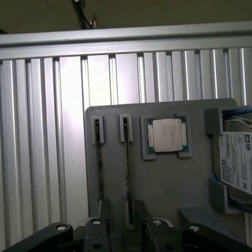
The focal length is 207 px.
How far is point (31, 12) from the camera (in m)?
1.186
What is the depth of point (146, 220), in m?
0.104
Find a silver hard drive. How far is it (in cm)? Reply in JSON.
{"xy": [245, 163], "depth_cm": 20.8}
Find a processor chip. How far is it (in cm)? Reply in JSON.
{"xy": [167, 135], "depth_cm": 26.7}
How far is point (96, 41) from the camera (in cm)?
29.6
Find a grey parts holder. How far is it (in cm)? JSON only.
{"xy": [159, 183], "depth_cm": 27.9}
